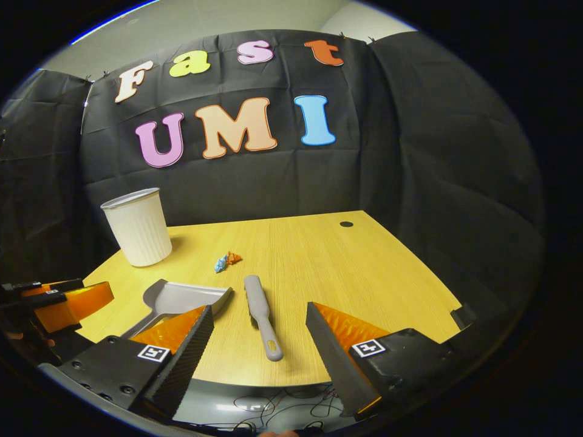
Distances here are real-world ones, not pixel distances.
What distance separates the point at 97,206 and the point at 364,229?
1.209 meters

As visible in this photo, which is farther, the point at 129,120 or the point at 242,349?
the point at 129,120

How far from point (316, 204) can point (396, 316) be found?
0.571 metres

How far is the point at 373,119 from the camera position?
652mm

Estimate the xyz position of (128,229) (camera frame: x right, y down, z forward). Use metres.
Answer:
(-0.422, 0.029, 0.376)

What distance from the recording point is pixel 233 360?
19.9cm

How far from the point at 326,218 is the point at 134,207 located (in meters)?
0.639

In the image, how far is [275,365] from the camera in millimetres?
194

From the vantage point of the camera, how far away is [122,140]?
522mm

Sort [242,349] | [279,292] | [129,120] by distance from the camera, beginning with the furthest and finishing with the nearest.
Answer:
[129,120] → [279,292] → [242,349]

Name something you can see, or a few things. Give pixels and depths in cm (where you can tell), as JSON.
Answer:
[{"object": "grey broom", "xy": [260, 312]}, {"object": "dustpan", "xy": [173, 298], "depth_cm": 32.1}]

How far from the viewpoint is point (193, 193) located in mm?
684

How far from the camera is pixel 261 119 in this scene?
61.5 cm

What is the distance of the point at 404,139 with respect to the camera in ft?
2.166

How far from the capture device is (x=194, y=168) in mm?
647

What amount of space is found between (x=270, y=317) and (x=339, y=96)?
0.834m

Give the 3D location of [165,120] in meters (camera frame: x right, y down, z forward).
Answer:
(-0.465, -0.446, 0.545)

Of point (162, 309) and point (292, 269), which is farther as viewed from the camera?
point (292, 269)
